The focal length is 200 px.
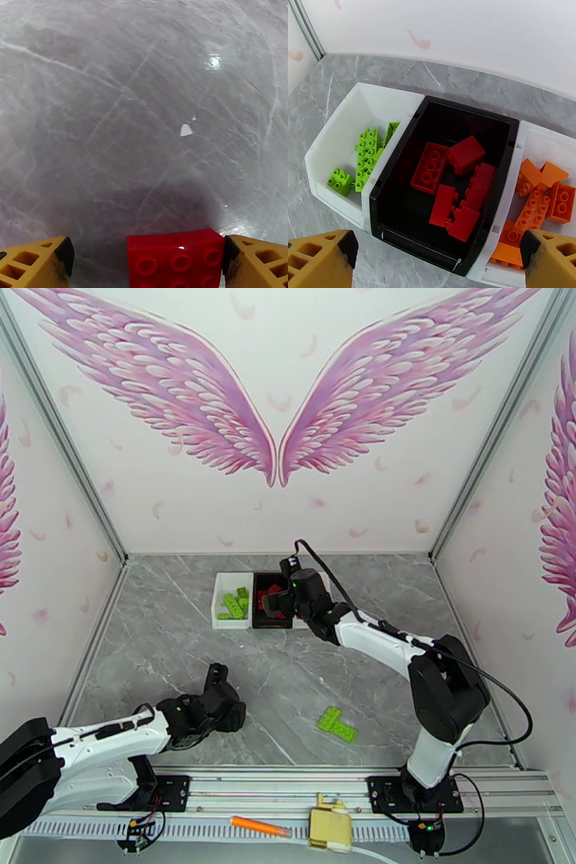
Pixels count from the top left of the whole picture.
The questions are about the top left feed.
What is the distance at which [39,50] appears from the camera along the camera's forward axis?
105 mm

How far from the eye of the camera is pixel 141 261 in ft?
0.247

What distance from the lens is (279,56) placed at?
4.82 inches

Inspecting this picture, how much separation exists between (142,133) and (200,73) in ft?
0.170

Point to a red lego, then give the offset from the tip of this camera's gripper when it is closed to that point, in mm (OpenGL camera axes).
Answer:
(175,259), offset (9, 0, 13)

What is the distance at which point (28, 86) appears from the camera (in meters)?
0.102

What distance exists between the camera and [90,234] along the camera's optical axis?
96 mm

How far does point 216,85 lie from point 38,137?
10.8 centimetres

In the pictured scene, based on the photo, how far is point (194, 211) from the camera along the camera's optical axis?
0.102 metres

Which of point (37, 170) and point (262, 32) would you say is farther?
point (262, 32)

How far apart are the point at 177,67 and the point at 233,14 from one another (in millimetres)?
83

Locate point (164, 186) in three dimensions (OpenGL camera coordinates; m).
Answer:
(0.011, -0.022, -0.103)

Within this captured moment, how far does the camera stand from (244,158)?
4.28 inches

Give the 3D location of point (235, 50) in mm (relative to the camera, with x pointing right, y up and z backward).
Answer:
(64, 67, -117)

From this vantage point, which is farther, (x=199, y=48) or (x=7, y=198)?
(x=199, y=48)

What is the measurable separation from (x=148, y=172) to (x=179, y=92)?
0.156 feet

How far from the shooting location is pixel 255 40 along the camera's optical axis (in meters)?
0.121
